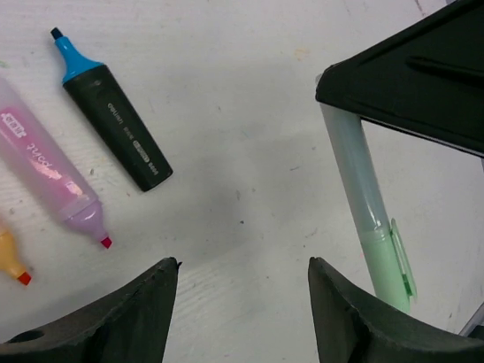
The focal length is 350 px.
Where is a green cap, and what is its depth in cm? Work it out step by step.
Location: (389, 263)
Edges: (369, 274), (408, 263)
Size in pixels = √((408 - 369)² + (274 - 263)²) = 41 px
Actual size ≈ 1.8 cm
Depth = focal length · actual size / size in pixels = 350 · 1.8 / 41 = 15.4 cm
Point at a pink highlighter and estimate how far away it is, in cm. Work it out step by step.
Location: (44, 162)
Edges: (20, 179), (60, 147)
Size in pixels = √((60 - 20)² + (179 - 147)²) = 51 px
Actual size ≈ 2.6 cm
Depth = focal length · actual size / size in pixels = 350 · 2.6 / 51 = 17.8 cm
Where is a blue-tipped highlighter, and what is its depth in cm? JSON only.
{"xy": [111, 109], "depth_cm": 19.5}
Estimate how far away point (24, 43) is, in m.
0.184
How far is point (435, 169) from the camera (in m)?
0.453
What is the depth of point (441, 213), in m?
0.453
